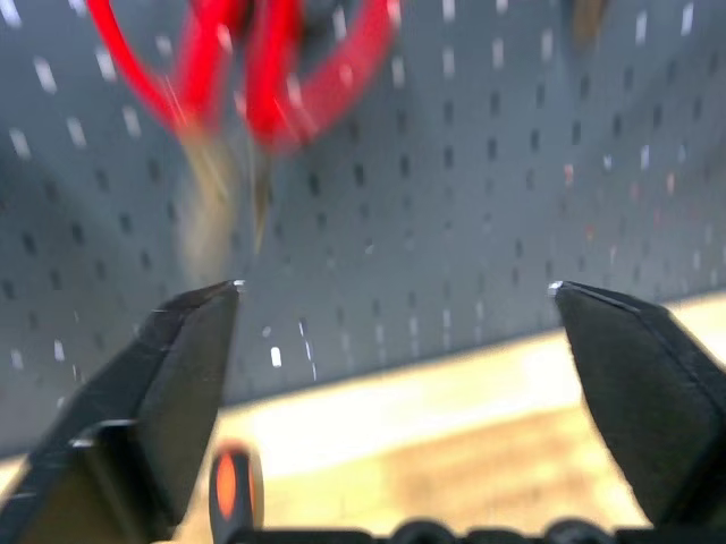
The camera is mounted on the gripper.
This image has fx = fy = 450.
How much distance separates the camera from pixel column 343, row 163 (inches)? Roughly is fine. I'd say 9 in.
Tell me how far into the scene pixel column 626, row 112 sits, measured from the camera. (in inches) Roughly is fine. Estimated at 10 in.
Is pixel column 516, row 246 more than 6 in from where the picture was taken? Yes.
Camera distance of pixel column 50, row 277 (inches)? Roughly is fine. Estimated at 10 in.
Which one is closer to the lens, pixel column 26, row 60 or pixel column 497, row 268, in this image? It's pixel column 26, row 60.
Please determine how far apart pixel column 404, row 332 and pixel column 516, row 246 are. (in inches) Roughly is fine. approx 4 in
